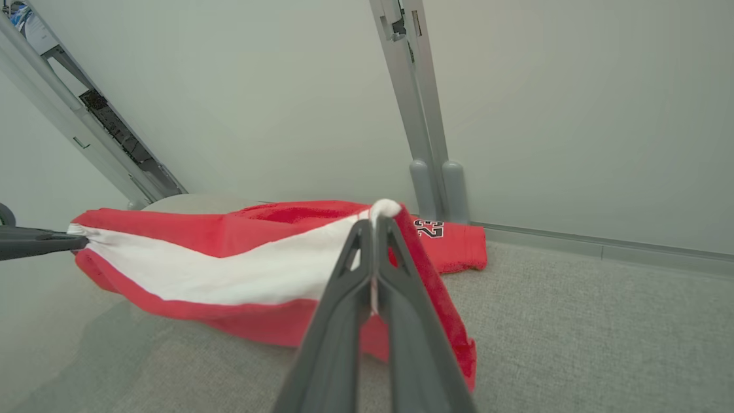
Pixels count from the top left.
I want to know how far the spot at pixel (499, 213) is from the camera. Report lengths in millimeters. 641 millimeters.
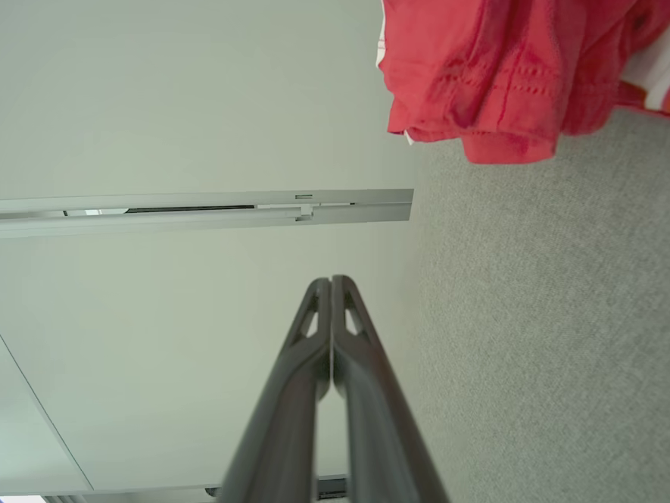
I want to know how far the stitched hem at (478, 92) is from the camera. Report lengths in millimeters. 119 millimeters.
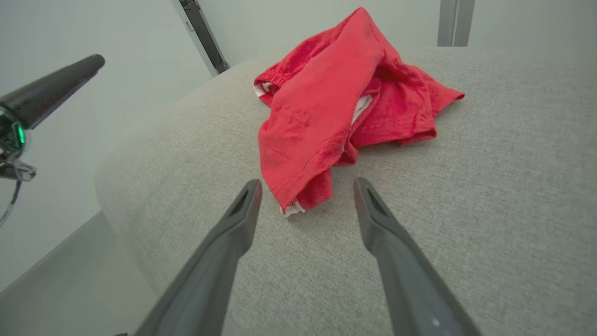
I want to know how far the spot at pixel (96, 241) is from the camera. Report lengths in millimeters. 787 millimeters.
